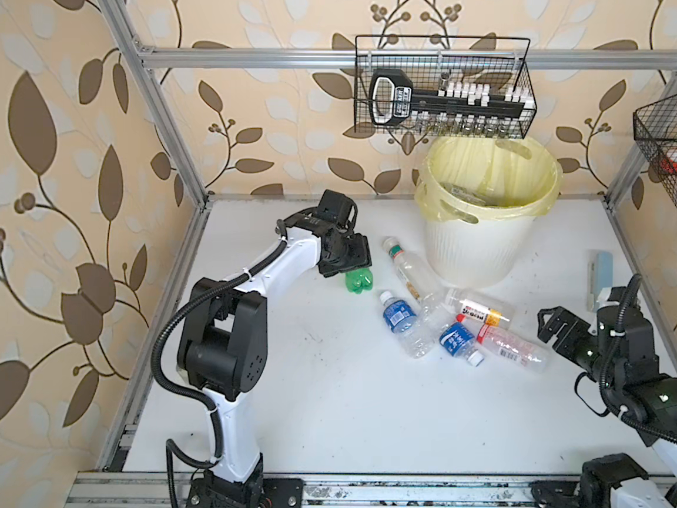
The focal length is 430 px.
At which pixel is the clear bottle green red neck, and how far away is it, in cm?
(425, 287), 103.5 cm
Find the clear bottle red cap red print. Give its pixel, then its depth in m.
(510, 347), 0.881 m
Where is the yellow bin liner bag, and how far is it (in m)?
(485, 179), 1.053 m
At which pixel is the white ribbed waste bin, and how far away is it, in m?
(491, 253), 0.911 m
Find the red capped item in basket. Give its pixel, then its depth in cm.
(676, 161), 81.6 cm
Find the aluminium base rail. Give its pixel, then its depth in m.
(333, 505), 0.762 m
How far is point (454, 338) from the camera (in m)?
0.892
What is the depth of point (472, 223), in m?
0.840
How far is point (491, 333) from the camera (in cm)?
90.8
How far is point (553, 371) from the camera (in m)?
0.891
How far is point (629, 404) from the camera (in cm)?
54.3
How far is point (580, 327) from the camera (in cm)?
68.7
